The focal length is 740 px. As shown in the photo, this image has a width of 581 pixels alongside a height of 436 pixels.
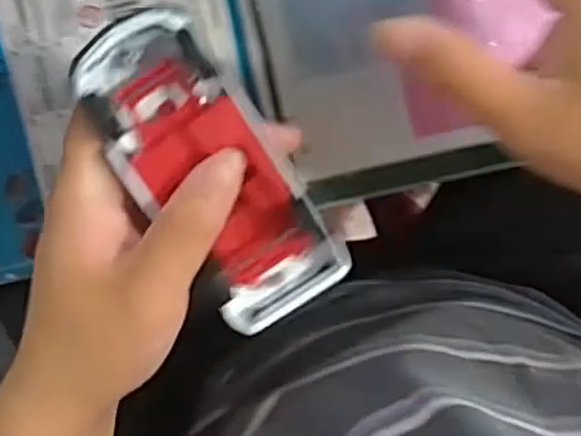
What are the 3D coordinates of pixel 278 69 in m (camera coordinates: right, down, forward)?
(-0.007, -0.073, 0.357)

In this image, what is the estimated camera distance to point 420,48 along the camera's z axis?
0.871 ft

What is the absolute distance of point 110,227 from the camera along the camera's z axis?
0.277m

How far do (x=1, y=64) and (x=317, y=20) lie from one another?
0.154 m

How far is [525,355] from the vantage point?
14.09 inches

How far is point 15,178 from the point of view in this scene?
0.354 m

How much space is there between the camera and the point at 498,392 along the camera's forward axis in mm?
324

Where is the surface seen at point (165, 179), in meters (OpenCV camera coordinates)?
(-0.048, -0.015, 0.276)

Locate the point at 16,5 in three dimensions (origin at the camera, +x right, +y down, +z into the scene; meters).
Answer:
(-0.132, -0.102, 0.337)

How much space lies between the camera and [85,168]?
276 millimetres

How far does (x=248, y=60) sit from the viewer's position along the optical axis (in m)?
0.355

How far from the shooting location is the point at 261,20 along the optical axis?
352 millimetres

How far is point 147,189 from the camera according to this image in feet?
0.910
